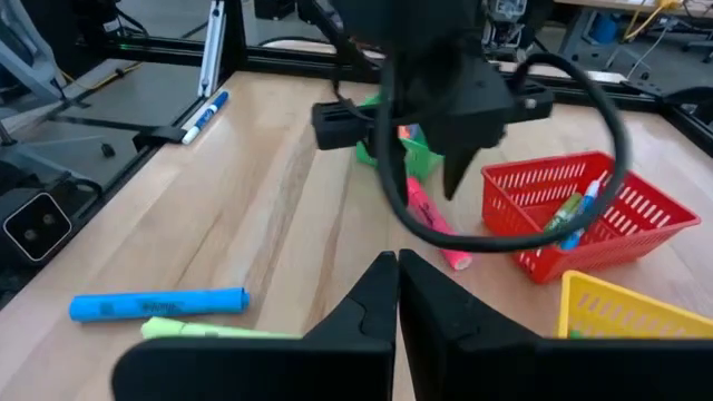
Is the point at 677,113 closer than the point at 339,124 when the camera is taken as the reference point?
No

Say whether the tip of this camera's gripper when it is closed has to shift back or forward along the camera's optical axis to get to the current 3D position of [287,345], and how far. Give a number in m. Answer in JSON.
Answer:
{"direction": "back", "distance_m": 0.075}

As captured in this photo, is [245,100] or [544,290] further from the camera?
[245,100]

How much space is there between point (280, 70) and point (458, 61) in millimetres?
461

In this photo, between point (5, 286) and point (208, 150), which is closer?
point (5, 286)

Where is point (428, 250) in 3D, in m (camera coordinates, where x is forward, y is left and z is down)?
(0.332, -0.064, 0.045)

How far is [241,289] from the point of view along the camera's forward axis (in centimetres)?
26.6

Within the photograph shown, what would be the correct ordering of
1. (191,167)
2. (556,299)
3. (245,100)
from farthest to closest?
(245,100)
(191,167)
(556,299)

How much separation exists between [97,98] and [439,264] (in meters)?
2.640

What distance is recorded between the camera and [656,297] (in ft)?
1.000

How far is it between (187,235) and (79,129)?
2.144 m

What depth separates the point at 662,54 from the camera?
11.043 feet

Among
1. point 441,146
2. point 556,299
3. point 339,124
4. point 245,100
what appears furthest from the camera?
point 245,100

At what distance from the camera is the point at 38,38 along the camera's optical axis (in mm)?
1310

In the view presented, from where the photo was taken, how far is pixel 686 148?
50.5 cm

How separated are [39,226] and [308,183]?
0.230 meters

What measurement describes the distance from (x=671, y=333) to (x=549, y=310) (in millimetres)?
75

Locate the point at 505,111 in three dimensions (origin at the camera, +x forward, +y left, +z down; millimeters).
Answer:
(205, -84, -52)

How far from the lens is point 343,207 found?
367 millimetres

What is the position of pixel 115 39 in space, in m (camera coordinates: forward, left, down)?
(0.618, 0.425, -0.282)

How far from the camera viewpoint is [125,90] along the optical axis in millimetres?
2312

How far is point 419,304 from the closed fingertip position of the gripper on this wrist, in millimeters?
34

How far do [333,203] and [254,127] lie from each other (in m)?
0.183

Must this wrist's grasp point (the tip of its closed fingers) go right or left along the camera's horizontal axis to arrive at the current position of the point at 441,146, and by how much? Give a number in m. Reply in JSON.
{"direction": "right", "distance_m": 0.041}

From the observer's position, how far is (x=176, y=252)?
1.015 feet

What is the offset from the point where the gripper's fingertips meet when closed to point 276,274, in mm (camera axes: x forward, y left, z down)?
(190, 79, 42)

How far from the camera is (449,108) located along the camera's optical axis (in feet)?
0.677
